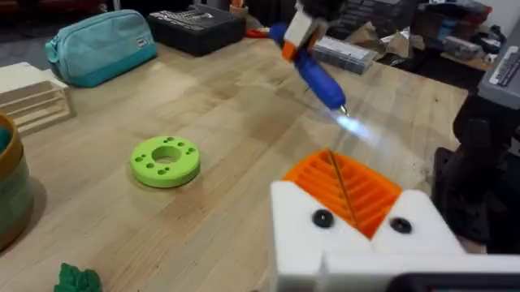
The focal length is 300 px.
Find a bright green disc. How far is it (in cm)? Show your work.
Location: (165, 161)
Opposite edges: (131, 162), (199, 162)
Size in the image = 199 - 131 = 68 px
Real size: about 8.4 cm
Distance = focal length * real size / size in the image = 300 * 8.4 / 68 = 37.1 cm
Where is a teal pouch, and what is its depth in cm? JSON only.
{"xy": [101, 45], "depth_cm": 54.0}
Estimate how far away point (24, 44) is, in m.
1.259
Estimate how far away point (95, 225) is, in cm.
31.5
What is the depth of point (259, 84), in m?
0.643
